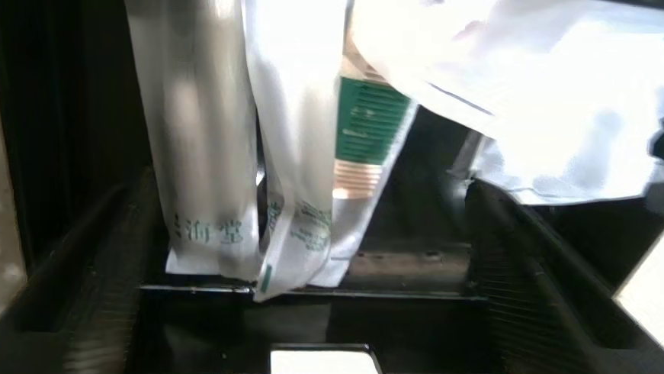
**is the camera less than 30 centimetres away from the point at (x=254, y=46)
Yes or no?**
yes

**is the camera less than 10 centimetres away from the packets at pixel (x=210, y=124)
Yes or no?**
no

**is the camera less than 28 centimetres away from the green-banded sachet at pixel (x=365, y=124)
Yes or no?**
yes

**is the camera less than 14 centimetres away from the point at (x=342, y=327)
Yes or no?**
no

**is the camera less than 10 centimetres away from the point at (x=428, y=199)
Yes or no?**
no

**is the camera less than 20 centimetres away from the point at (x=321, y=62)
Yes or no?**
yes

